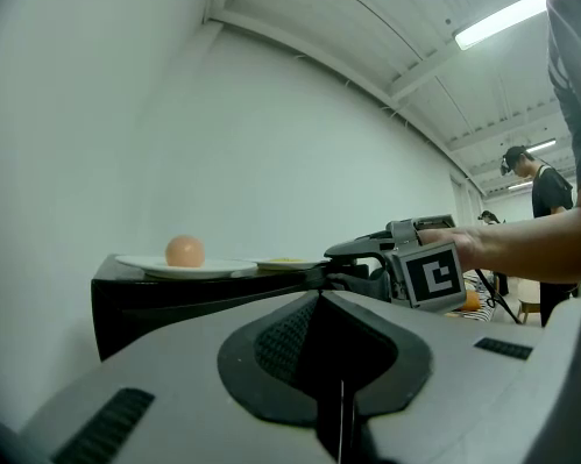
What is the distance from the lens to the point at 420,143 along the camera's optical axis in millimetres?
1711

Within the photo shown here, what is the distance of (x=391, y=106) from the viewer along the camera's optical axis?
1.34 meters

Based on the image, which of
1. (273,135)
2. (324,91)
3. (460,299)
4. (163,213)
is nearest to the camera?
(460,299)

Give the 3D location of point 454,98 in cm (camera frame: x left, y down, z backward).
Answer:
(-190.3, -153.1, -113.9)

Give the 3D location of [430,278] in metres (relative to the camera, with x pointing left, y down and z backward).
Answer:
(-0.125, 0.048, -0.131)

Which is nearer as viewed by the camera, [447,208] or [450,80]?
[450,80]

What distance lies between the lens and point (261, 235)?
0.92m

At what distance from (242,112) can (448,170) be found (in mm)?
3184

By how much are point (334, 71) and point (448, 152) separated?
2303 millimetres

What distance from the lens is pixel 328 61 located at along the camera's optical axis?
100.2cm

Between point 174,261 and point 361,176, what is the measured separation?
52.01 inches

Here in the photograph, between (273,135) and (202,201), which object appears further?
(273,135)

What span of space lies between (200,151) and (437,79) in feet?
7.50

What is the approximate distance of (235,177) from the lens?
0.87 meters

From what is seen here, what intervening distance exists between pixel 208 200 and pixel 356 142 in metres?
1.16

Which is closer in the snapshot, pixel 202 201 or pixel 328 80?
pixel 202 201

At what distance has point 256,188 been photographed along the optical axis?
911 mm

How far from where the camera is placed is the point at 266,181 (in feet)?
3.05

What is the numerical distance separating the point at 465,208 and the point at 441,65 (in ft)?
10.02

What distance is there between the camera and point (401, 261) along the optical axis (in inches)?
5.67

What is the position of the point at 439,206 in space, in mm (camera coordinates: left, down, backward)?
(-1937, -277, -1793)

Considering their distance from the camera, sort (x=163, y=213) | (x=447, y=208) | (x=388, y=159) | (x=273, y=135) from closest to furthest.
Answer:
(x=163, y=213) < (x=273, y=135) < (x=388, y=159) < (x=447, y=208)

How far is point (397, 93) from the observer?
1.18 m
